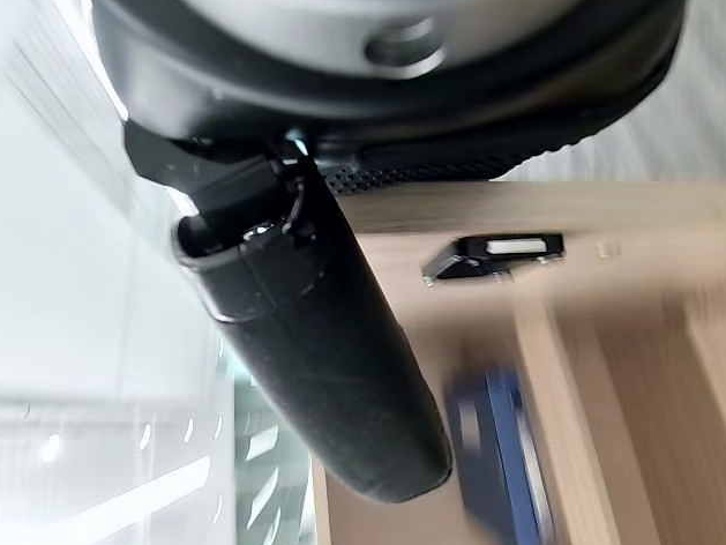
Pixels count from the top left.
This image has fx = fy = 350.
For this image, is pixel 373,442 less than 49 millimetres away from the camera?

No

Depth estimate for pixel 440,463, please. Tell me briefly.

Along the camera's viewing axis, pixel 440,463 is 84 millimetres out.

Measured from the camera, is pixel 398,68 farther than pixel 447,475?

No

